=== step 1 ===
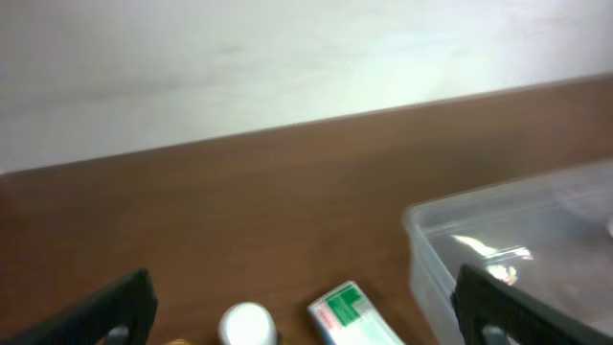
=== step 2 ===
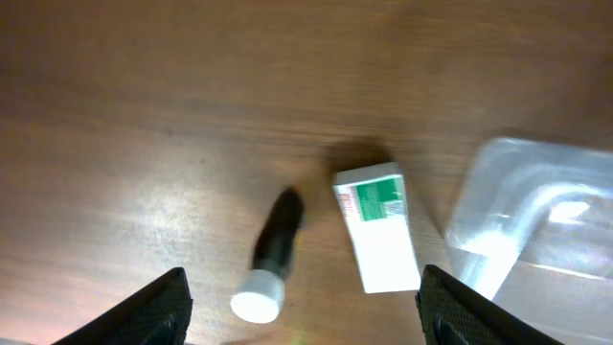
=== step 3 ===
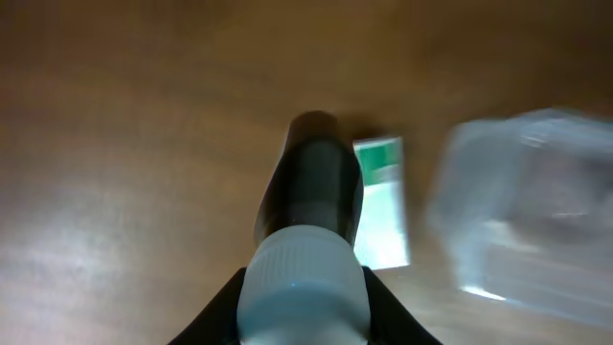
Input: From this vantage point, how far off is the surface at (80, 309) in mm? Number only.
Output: 319
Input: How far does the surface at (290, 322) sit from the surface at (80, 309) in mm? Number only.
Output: 357
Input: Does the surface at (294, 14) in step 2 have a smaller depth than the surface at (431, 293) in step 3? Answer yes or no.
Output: yes
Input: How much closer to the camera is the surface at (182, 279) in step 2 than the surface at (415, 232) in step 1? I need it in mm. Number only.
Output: 176
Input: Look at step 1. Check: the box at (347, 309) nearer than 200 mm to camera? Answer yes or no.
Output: no
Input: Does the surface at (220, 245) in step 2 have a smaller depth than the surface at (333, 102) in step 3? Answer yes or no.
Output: no
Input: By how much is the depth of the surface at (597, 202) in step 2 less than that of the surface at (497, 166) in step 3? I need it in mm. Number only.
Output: 53
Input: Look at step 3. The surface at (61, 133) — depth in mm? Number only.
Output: 281
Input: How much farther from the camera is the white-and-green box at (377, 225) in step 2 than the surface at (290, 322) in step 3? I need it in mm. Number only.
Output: 186
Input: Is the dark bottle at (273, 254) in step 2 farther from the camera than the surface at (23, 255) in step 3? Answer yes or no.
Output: no
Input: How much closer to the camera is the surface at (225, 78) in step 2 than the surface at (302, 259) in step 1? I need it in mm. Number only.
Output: 123
